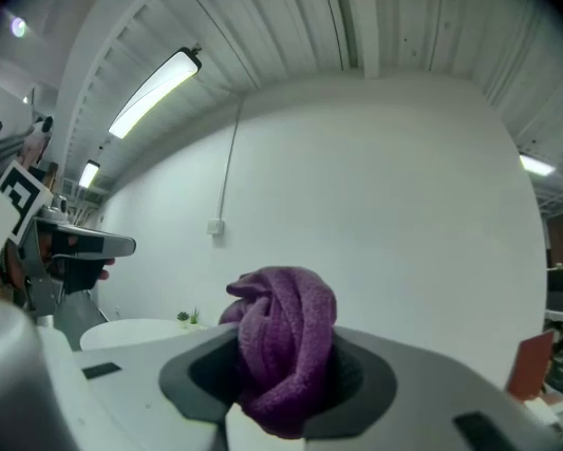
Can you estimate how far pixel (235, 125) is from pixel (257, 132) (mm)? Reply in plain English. A straight line from pixel (257, 132) to pixel (235, 125) would be 279 millimetres long.
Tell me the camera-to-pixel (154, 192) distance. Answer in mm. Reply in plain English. Pixel (154, 192) is at a depth of 1374 millimetres.
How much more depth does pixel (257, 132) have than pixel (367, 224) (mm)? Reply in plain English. Behind pixel (367, 224), at a greater camera distance, sits pixel (257, 132), by 384 millimetres.
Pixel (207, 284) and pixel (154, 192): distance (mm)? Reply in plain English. The 3D distance between pixel (207, 284) and pixel (154, 192) comes to 1216 millimetres.
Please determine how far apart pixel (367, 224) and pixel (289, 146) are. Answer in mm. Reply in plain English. Going straight from pixel (367, 224) to pixel (289, 146) covers 604 millimetres.
